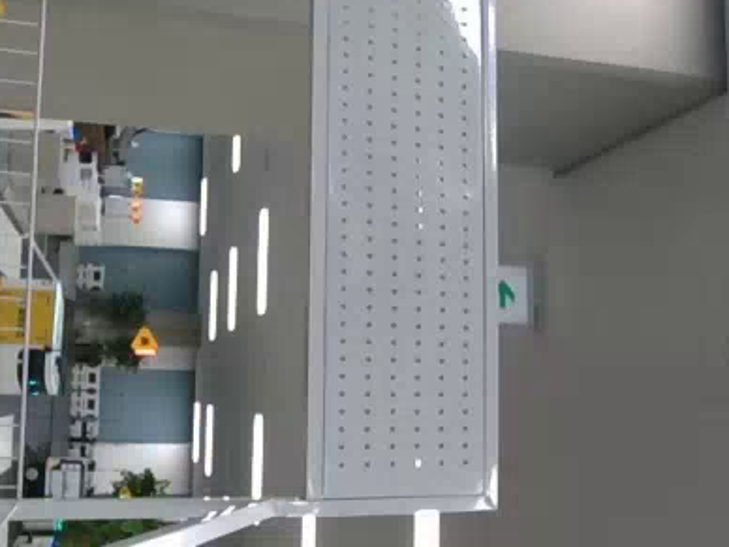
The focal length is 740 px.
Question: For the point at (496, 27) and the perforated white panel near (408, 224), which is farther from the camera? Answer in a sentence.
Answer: For the point at (496, 27) versus the perforated white panel near (408, 224), the deeper object is the point at (496, 27).

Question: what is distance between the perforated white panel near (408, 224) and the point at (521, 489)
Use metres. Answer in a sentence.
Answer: A straight line from the perforated white panel near (408, 224) to the point at (521, 489) would be 2.49 m long.

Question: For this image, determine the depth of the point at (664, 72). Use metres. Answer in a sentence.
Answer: The distance from the camera to the point at (664, 72) comes out to 2.12 m.

